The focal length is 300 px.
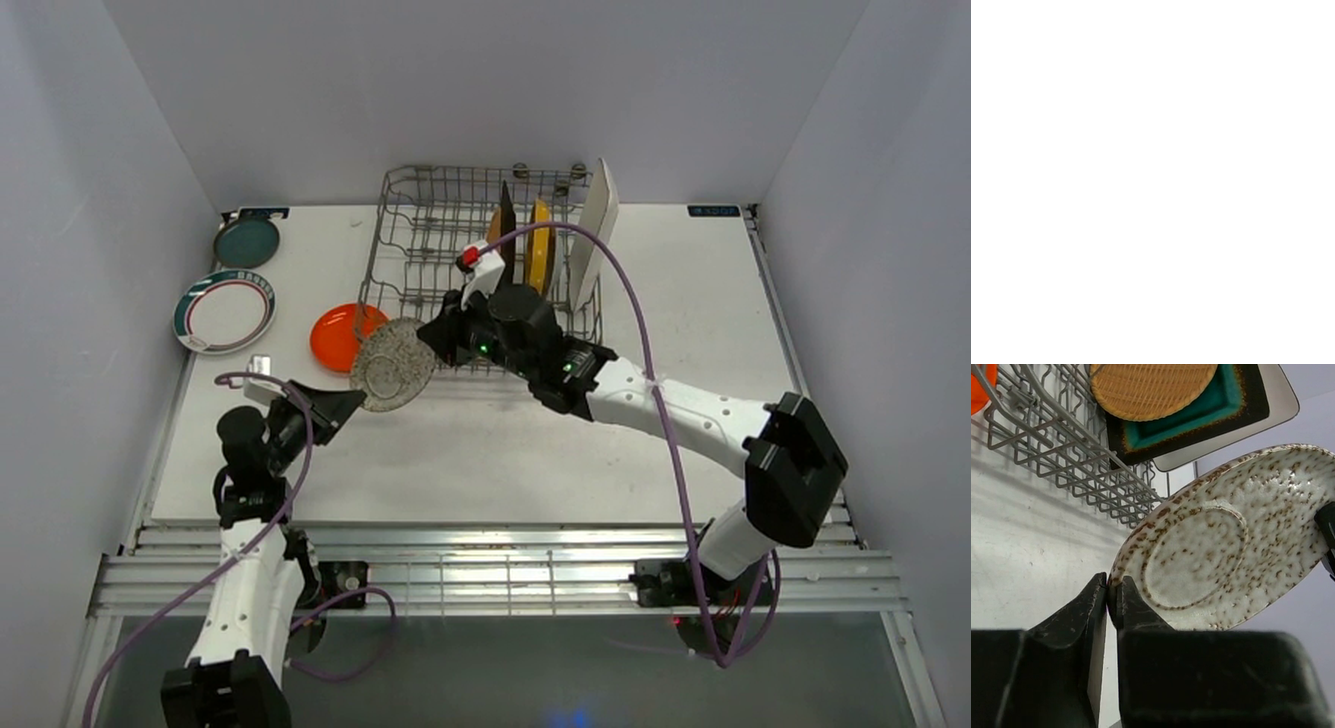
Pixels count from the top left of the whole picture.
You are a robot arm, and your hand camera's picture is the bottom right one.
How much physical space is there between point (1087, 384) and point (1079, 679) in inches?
16.93

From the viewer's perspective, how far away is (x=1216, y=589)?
7.37 inches

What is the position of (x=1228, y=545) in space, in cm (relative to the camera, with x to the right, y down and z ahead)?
(4.3, 0.0, 17.4)

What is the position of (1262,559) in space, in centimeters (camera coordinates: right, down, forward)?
(6.9, 0.8, 19.5)

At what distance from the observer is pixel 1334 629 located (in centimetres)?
78.2

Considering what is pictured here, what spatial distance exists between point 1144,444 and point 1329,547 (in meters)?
0.268

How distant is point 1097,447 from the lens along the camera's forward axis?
0.781ft

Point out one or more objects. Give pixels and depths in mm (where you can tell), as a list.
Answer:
- speckled grey plate [1229,538]: 171 mm
- dark green-centred square plate [1225,410]: 372 mm
- dish rack [1070,455]
- wood-tone round plate [1153,387]: 403 mm

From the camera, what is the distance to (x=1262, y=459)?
15.2 cm

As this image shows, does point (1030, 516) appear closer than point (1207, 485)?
No

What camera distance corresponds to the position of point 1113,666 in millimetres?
383

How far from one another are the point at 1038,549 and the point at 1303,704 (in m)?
0.288

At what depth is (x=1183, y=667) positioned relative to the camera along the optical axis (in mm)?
32

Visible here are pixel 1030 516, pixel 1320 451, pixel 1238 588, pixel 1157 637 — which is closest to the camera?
pixel 1157 637

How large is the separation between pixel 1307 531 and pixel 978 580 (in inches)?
9.53

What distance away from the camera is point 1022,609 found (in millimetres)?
259

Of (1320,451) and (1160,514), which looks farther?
(1320,451)

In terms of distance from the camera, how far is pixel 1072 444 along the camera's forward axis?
0.763 ft
